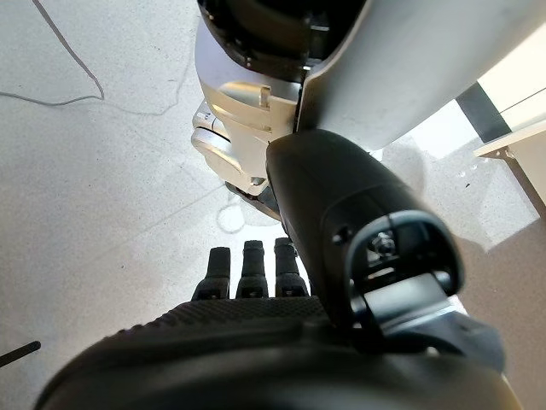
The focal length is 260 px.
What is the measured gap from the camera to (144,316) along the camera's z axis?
657mm

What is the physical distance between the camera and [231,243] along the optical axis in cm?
69.9

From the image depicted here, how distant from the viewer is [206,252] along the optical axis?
68.8cm

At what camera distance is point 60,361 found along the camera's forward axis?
0.63 m

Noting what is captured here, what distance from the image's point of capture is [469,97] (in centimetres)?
73.2

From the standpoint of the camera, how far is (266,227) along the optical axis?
719 millimetres

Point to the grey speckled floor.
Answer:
(94,170)
